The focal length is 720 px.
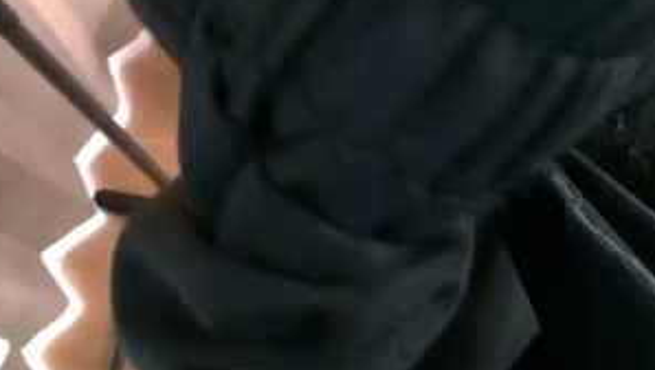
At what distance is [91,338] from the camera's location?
1233 millimetres

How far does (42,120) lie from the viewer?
1.15m

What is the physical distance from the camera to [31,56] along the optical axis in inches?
24.40

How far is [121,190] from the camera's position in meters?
1.31

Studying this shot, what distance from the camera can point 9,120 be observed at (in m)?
1.03
